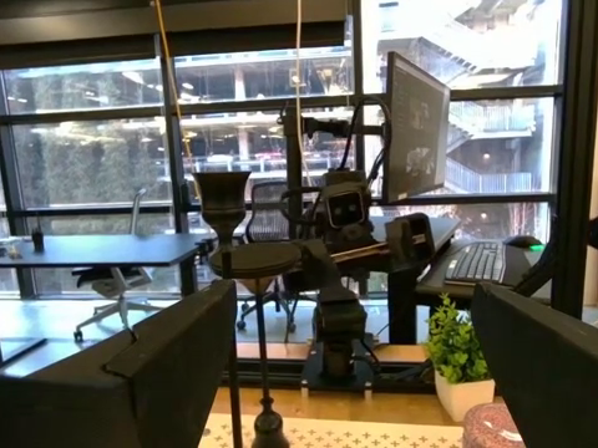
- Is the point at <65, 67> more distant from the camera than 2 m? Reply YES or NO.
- YES
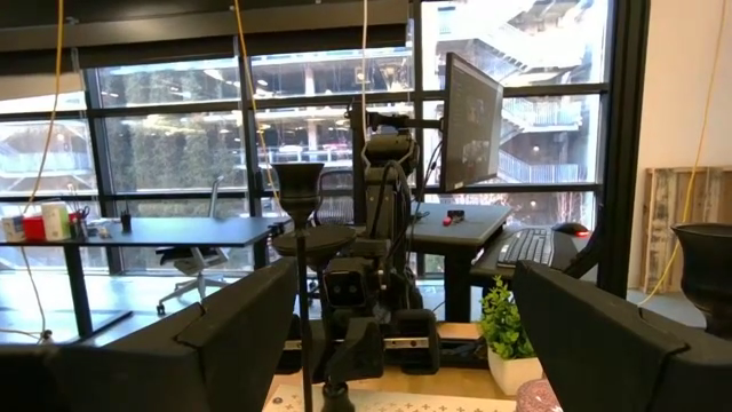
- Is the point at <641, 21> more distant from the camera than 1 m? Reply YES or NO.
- NO
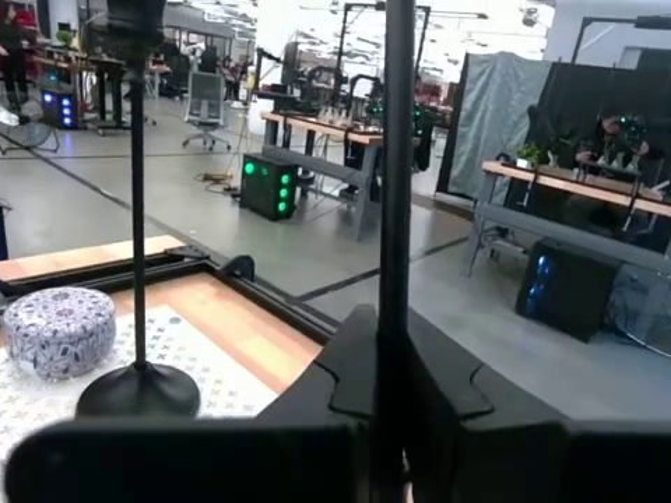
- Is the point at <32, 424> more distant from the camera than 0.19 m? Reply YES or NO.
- YES
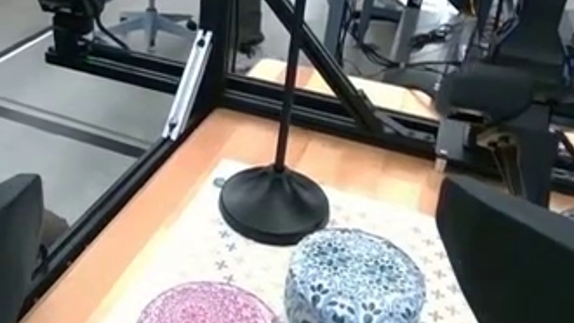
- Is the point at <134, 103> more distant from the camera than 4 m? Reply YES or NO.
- NO
